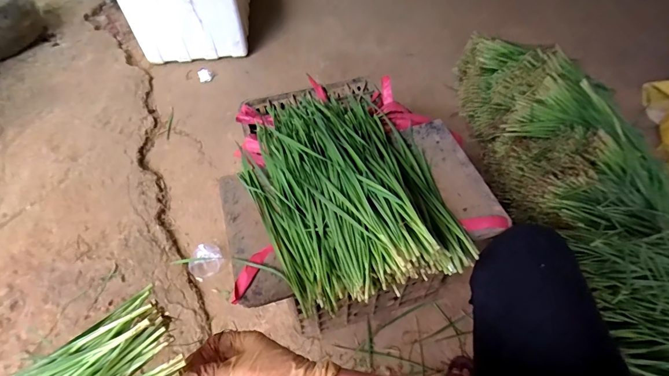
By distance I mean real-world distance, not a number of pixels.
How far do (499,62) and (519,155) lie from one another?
29.1 centimetres

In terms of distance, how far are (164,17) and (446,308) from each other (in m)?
1.243

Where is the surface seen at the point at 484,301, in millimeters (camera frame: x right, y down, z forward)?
(224, 169, 523)

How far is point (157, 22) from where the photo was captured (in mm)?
1189

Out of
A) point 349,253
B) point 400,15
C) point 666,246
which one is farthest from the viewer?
point 400,15

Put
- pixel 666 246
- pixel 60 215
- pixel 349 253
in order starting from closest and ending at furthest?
pixel 349 253
pixel 666 246
pixel 60 215

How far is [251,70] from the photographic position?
1.280 m

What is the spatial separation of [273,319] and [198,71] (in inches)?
37.50

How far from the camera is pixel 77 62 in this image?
1.281m

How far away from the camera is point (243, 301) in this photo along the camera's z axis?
507 mm

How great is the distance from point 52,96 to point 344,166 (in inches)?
44.93

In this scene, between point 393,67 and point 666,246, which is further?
point 393,67

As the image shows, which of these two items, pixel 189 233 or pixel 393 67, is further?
pixel 393 67

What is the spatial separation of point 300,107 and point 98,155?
68.1cm

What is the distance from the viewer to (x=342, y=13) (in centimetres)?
155.1

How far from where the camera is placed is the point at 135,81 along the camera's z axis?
1.234 meters

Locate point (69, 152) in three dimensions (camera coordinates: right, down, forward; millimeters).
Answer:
(-754, -101, 998)

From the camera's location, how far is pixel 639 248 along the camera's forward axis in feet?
2.204

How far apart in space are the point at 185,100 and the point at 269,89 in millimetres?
289

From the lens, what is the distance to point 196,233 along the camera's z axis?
90.4 cm

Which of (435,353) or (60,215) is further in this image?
(60,215)

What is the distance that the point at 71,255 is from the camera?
2.632ft

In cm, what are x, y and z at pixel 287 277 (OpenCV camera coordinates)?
(-7.1, 13.5, 52.8)
